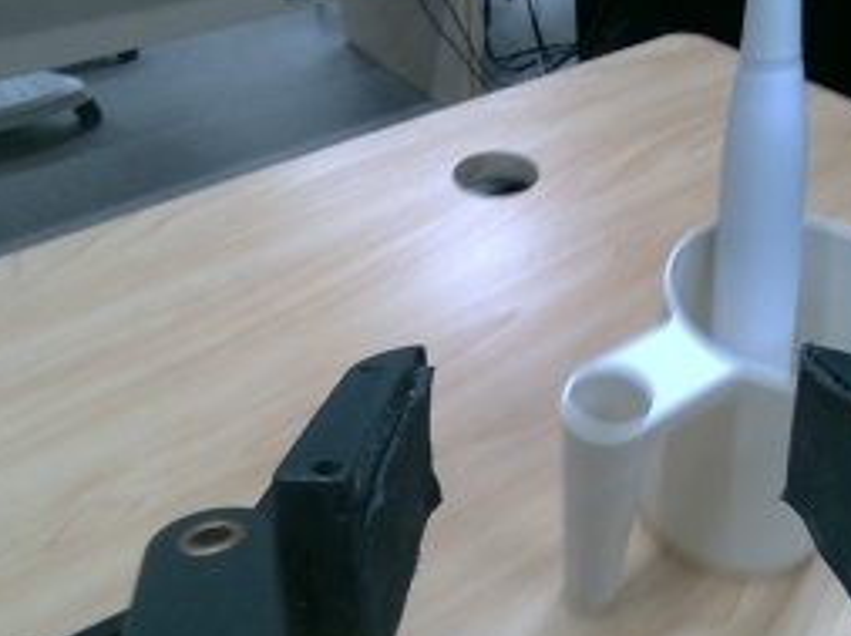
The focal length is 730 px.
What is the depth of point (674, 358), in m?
0.18
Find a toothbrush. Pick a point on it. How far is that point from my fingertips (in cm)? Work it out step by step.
Where the fingertips would meet: at (597, 409), depth ≈ 11.4 cm
Toothbrush: at (765, 139), depth ≈ 18.2 cm
Forward = object depth - fingertip depth = 18.2 - 11.4 = 6.8 cm
Right of the fingertips ≈ 4.8 cm
Down from the fingertips ≈ -6.3 cm
Straight-line distance = √(forward² + right² + down²) = √(6.8² + 4.8² + (-6.3)²) = 10.4 cm
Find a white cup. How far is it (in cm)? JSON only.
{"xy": [674, 412], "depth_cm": 17.4}
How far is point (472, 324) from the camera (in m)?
0.33
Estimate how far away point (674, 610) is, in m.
0.24
